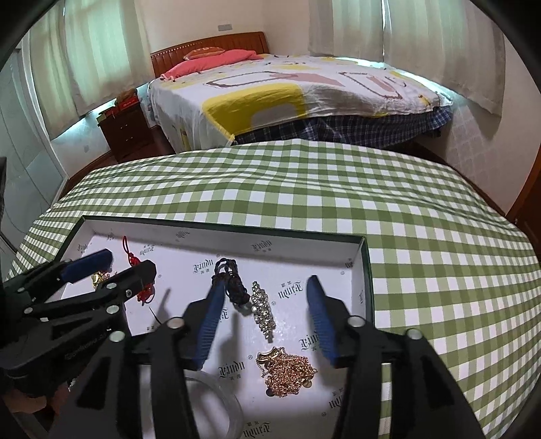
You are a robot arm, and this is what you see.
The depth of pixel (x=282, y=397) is 103 mm.
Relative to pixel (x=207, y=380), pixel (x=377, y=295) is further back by 34 mm.
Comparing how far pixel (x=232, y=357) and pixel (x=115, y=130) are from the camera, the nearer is pixel (x=232, y=357).
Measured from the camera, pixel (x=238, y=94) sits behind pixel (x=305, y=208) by 141 mm.
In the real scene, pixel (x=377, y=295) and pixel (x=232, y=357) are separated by 120 mm, point to point.
